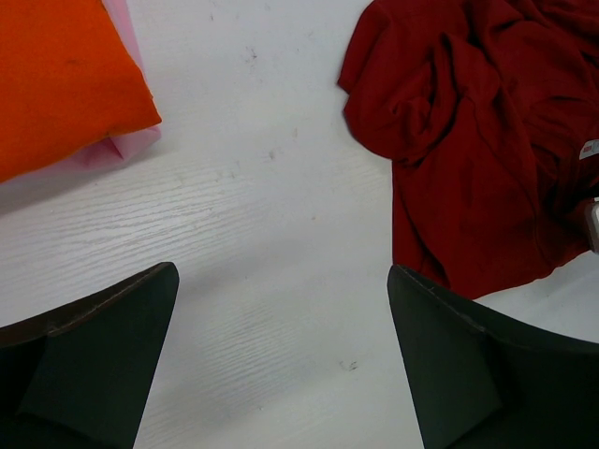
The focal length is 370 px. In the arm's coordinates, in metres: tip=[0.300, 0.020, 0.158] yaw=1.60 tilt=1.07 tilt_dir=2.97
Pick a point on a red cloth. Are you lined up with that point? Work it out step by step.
Red cloth: at (473, 93)
Going straight down, the gripper lands at: (225, 279)
Offset right in the picture ≈ 0.206 m
Offset up in the picture ≈ 0.166 m
Picture right, in the arm's axes = (cos(yaw), sin(yaw)) = (cos(1.60), sin(1.60)) = (-0.029, 1.000)
Picture up, in the arm's axes = (-sin(yaw), cos(yaw)) = (-1.000, -0.029)
Move = offset right * picture right + offset up * picture up = 0.206 * (-0.029, 1.000) + 0.166 * (-1.000, -0.029) = (-0.172, 0.201) m
Target = tip + move = (0.300, 0.020) + (-0.172, 0.201) = (0.128, 0.221) m
Length of the move = sqrt((-0.172)^2 + 0.201^2) = 0.265 m
Lined up (within 0.02 m)? 0.265 >= 0.02, so no
